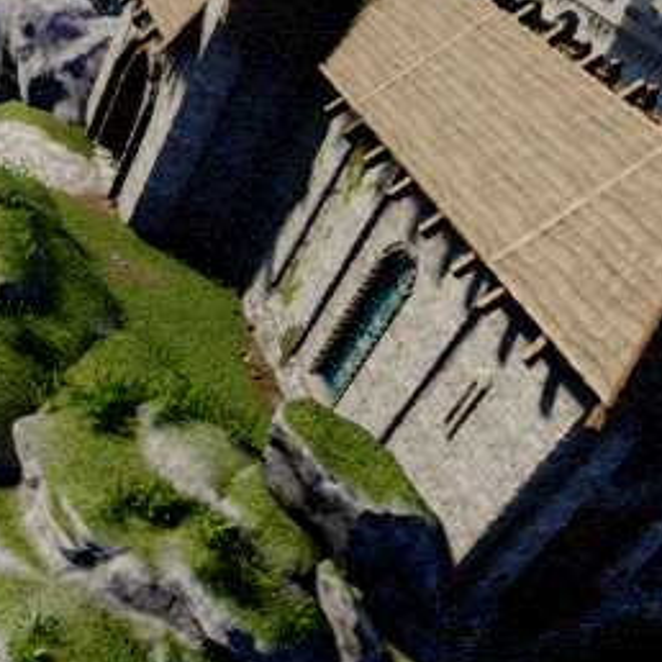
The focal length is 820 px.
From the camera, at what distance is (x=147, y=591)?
12.6 metres

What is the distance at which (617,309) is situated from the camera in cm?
1264

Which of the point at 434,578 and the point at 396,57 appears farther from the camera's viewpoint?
the point at 396,57

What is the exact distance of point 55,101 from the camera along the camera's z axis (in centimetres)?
2516

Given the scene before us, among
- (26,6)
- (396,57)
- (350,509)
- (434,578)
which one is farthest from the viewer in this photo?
(26,6)

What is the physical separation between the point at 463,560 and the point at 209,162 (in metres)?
12.1

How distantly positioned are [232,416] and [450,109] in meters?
7.72

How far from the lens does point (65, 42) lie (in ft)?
84.5

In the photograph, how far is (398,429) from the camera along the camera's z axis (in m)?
16.2

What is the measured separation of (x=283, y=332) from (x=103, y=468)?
23.8ft

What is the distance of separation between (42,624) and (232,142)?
12.9m

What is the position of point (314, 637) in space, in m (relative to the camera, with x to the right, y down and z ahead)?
(-0.24, 4.77, 12.71)

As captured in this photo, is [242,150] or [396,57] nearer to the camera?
[396,57]

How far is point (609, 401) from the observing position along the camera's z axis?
11780 millimetres

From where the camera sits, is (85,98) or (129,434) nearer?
(129,434)

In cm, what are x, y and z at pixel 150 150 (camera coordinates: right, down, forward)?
(-452, -454, 2086)

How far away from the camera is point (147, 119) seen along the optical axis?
69.6ft

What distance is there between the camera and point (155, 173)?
67.8 ft

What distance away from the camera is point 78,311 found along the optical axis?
53.5ft

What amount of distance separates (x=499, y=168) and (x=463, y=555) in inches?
281

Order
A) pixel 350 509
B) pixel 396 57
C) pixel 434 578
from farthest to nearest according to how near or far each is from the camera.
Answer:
pixel 396 57 > pixel 434 578 > pixel 350 509

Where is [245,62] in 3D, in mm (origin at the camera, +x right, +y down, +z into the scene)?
(-2037, -6444, 19903)

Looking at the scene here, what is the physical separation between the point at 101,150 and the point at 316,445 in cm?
1530
